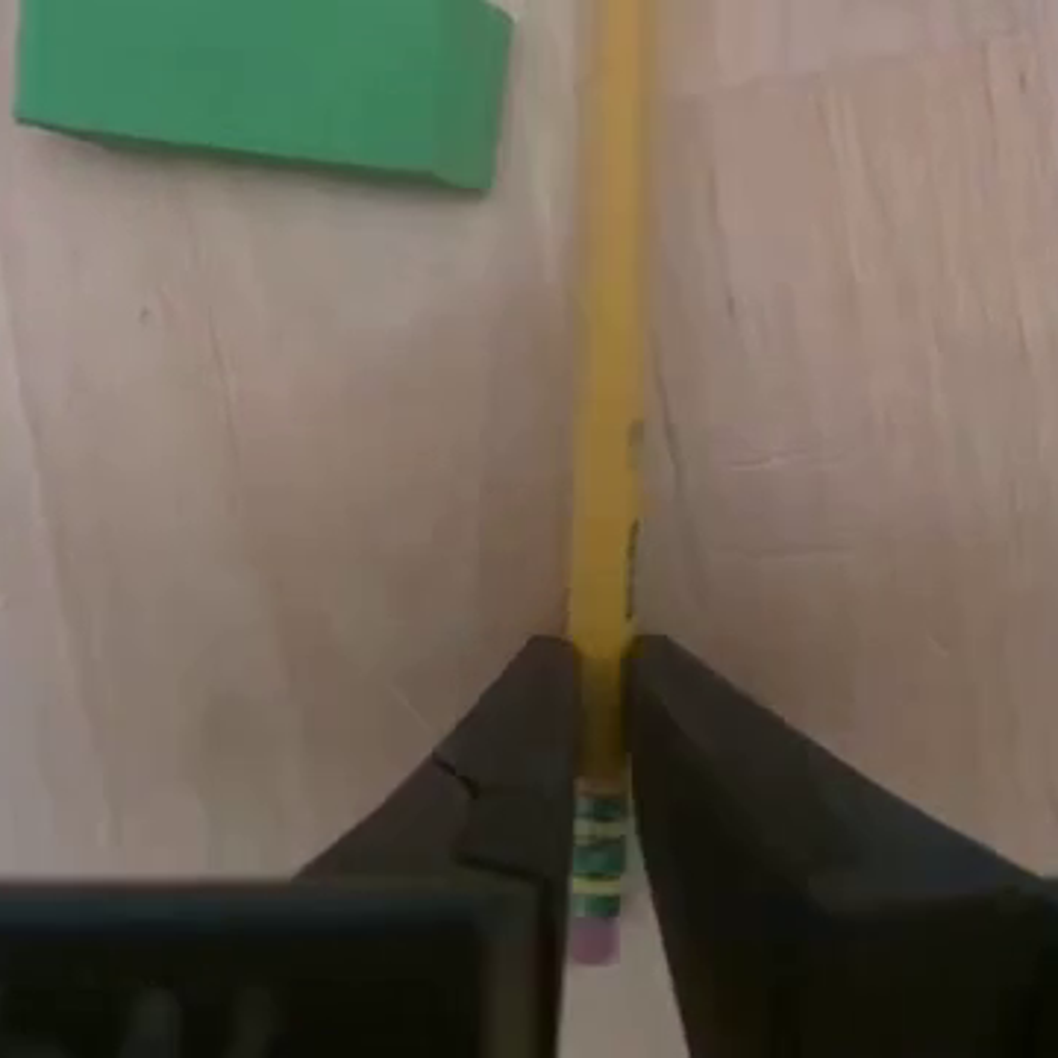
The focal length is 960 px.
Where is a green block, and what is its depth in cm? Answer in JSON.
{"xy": [321, 83], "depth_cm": 8.5}
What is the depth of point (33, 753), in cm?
10.2
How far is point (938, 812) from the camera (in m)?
0.103
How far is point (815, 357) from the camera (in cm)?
9.5
